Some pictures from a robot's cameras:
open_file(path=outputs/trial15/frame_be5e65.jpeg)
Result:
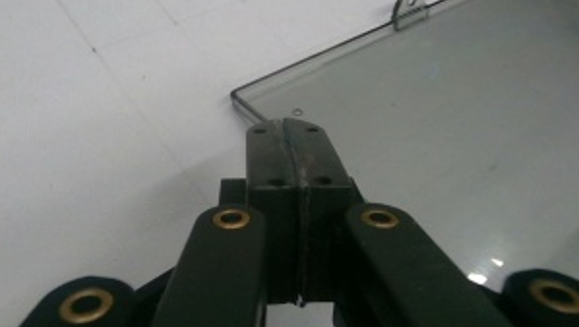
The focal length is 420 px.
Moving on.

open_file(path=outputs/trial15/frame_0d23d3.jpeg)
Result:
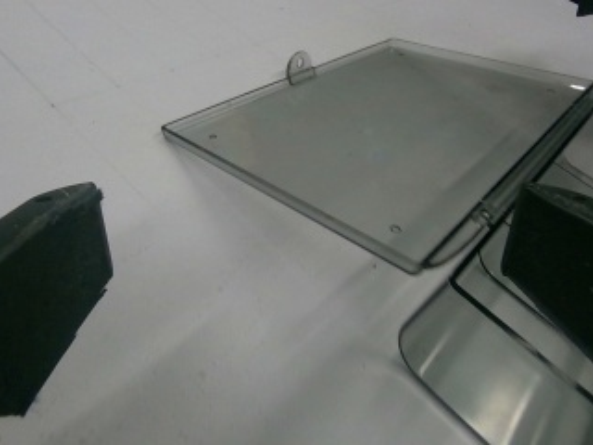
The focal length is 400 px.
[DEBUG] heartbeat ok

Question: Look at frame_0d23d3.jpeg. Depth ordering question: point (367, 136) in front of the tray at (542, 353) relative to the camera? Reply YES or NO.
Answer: NO.

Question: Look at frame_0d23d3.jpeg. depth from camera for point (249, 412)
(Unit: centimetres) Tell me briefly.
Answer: Maybe 11.3 centimetres.

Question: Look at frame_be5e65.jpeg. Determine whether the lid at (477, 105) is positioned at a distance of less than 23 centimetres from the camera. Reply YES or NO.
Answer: YES.

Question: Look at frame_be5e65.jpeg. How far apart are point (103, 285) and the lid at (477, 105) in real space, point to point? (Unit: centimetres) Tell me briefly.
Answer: About 15.1 centimetres apart.

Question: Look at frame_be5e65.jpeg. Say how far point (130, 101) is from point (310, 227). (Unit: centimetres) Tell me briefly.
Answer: Looks like 7.7 centimetres.

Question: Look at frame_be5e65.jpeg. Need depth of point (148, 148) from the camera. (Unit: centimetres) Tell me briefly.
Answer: 12.1 centimetres.

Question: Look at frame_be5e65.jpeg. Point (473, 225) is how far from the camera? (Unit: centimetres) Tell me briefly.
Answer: Roughly 13.6 centimetres from the viewpoint.

